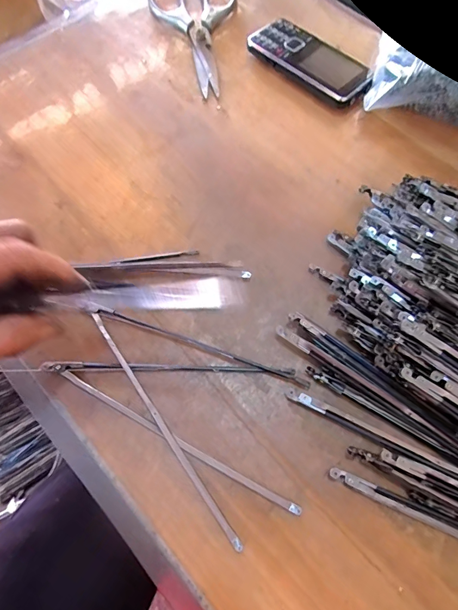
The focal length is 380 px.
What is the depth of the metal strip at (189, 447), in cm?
24.3
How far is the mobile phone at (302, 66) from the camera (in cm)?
37.3
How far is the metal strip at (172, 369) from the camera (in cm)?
26.0
